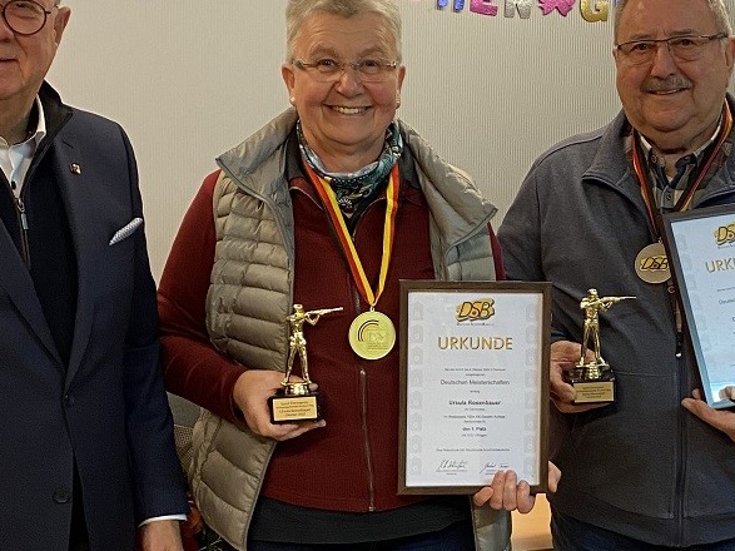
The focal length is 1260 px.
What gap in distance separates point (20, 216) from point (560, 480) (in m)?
1.03

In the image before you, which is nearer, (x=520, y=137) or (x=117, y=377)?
(x=117, y=377)

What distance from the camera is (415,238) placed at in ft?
6.80

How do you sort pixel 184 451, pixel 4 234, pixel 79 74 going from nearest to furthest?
pixel 4 234, pixel 184 451, pixel 79 74

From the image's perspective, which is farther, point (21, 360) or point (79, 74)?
point (79, 74)

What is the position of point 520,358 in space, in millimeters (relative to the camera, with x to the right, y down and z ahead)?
(248, 135, 2029)

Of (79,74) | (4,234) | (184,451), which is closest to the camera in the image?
(4,234)

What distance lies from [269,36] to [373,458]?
7.95 feet

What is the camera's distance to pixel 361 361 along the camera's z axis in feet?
6.62

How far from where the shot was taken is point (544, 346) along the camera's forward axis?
6.65ft

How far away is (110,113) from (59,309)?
232cm

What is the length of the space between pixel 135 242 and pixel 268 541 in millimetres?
519

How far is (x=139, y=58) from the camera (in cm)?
408

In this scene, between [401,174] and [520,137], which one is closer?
[401,174]

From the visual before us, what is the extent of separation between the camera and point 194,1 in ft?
13.4

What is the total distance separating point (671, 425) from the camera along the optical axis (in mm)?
2081

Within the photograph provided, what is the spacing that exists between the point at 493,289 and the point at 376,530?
430 millimetres

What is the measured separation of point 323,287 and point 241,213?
0.19m

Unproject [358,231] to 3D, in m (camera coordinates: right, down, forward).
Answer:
(-0.01, -0.07, 2.07)

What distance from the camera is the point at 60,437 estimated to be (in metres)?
1.86

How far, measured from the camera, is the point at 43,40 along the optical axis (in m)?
1.85

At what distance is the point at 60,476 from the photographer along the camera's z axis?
6.09ft

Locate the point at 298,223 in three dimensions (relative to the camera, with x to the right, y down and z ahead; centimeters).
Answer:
(-11, -8, 206)
